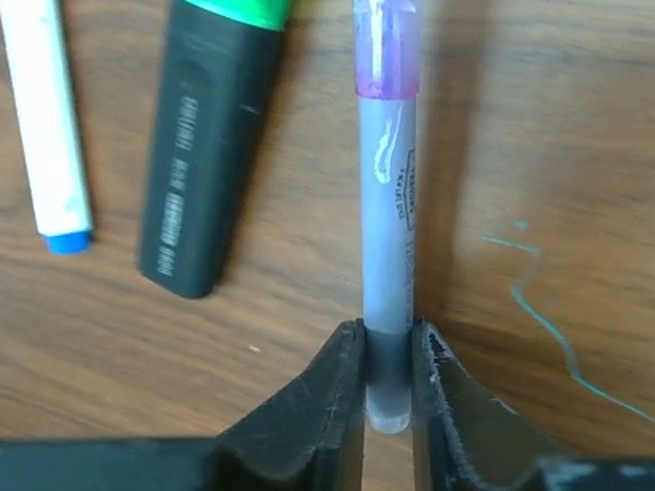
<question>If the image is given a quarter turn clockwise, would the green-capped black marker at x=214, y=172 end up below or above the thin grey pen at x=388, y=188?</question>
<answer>Above.</answer>
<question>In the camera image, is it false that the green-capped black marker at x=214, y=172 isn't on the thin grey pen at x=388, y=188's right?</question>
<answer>No.</answer>
